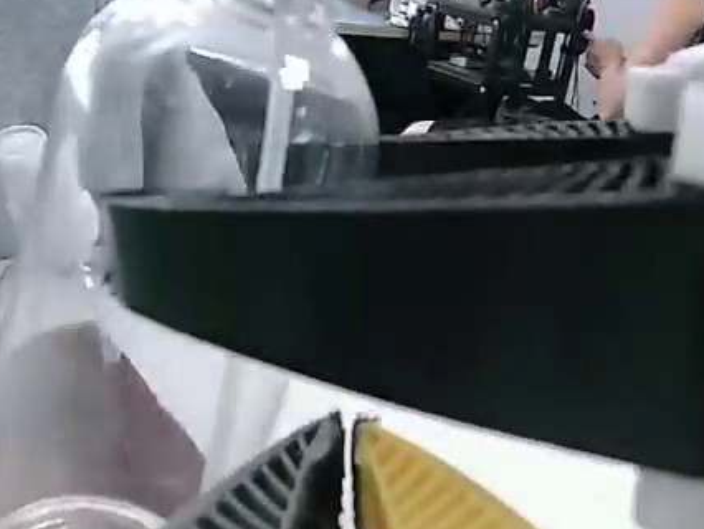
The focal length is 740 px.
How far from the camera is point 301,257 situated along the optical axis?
74 millimetres

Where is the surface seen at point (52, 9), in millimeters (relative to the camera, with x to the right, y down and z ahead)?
(-175, -149, 452)

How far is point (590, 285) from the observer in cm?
6.1

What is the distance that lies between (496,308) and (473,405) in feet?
0.034

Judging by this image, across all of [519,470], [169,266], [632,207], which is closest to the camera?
[632,207]

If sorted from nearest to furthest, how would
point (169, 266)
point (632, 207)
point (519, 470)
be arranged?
point (632, 207) < point (169, 266) < point (519, 470)

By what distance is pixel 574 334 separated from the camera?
6.3cm

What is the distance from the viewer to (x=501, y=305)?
65 millimetres

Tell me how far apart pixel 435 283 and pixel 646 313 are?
1.8 cm

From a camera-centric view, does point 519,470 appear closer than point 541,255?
No

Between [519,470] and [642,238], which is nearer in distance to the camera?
[642,238]

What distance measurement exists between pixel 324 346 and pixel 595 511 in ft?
0.926

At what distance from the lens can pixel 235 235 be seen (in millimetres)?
77

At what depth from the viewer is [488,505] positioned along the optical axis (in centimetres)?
10.3

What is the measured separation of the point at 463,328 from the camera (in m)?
0.067

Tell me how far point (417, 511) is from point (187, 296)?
4.6cm

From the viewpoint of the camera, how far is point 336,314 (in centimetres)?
7.4

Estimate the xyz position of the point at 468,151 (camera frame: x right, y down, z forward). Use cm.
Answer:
(2.0, -1.9, 12.6)

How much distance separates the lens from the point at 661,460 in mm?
62

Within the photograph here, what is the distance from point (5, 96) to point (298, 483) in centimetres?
42.1

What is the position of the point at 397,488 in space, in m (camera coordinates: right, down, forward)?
(0.007, 0.033, 0.109)
